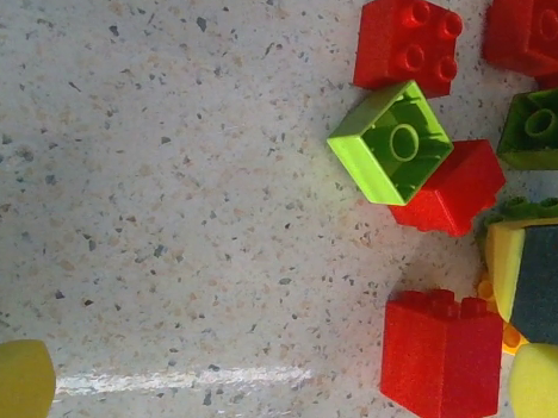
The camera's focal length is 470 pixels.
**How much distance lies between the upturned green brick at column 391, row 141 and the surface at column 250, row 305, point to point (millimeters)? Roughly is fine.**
75

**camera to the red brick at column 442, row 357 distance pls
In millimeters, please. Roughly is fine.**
165

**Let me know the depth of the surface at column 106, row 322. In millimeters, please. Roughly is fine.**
141

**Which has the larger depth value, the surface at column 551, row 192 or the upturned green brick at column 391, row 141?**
surface at column 551, row 192

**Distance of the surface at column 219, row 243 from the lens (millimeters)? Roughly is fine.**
156

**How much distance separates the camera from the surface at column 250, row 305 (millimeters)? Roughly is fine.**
163

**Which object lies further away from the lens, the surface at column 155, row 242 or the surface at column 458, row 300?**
surface at column 458, row 300

